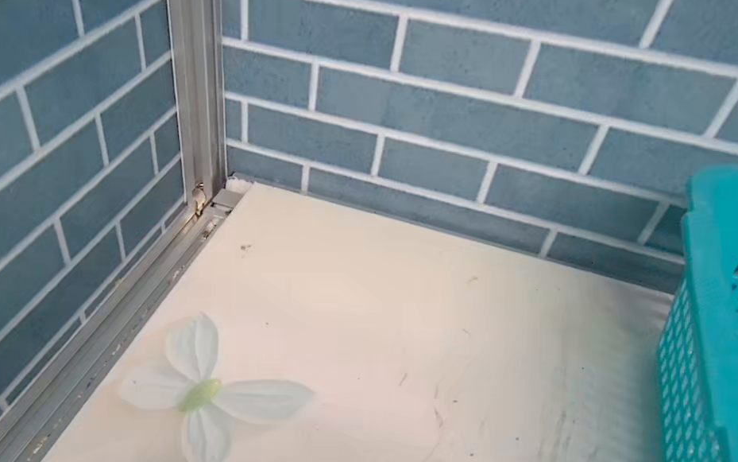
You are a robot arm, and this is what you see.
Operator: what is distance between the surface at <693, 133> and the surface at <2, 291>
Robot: Around 0.467 m, point to point.
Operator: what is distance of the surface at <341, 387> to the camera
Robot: Somewhere near 0.327 m.
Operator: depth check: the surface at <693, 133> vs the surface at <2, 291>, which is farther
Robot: It would be the surface at <693, 133>.
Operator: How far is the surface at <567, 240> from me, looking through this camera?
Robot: Around 0.485 m.
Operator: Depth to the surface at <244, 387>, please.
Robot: The depth is 0.313 m.
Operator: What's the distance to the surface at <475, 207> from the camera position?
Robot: Depth: 0.494 m.
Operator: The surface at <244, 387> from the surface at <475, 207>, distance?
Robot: Best guess: 0.265 m.
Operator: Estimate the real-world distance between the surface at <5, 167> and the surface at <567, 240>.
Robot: Around 0.420 m, point to point.
